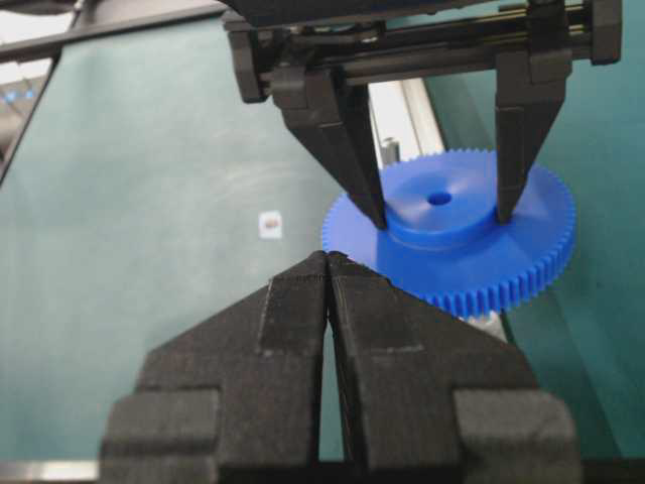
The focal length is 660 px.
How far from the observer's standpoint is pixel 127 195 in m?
0.583

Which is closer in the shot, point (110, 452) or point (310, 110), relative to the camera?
point (110, 452)

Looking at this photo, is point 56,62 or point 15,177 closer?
point 15,177

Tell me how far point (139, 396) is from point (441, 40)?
0.201m

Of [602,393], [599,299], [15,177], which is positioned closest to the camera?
[602,393]

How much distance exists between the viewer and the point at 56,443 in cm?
40.7

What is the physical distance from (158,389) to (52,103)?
0.731 meters

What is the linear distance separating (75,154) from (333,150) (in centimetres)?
46.3

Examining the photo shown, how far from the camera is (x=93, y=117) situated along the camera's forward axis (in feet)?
2.280

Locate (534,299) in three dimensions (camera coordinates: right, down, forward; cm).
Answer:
(13.9, 3.1, 42.1)

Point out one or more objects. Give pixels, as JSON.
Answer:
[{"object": "gear", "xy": [483, 253]}]

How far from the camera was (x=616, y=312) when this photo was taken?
0.403 meters

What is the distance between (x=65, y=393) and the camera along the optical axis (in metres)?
0.434

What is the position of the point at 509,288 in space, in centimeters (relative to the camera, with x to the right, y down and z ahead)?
(7.5, 1.5, 25.9)

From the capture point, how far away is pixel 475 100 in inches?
23.23

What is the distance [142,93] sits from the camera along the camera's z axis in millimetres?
710

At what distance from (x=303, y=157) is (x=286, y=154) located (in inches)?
0.71

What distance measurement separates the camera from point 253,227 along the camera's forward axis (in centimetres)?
52.0
